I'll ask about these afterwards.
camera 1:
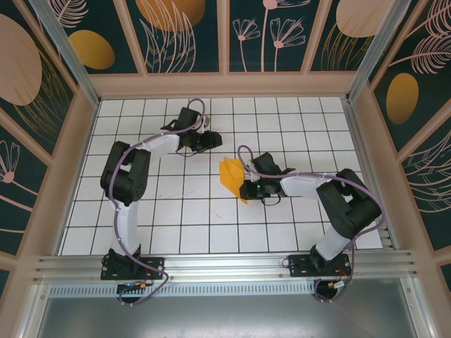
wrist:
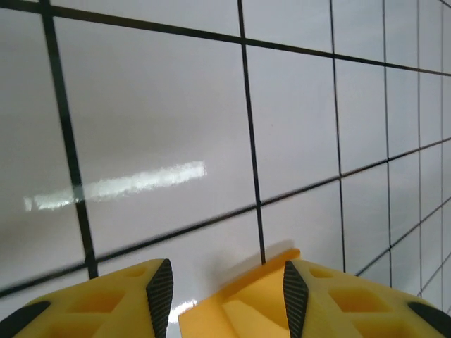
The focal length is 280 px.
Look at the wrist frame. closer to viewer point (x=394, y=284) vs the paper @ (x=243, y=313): The paper @ (x=243, y=313).
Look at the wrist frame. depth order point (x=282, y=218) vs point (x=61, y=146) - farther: Point (x=282, y=218).
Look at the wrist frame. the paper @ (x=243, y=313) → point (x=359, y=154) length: 17.6 cm.
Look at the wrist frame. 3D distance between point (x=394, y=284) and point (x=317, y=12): 31.5 cm.
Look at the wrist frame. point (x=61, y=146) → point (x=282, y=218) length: 13.9 cm.
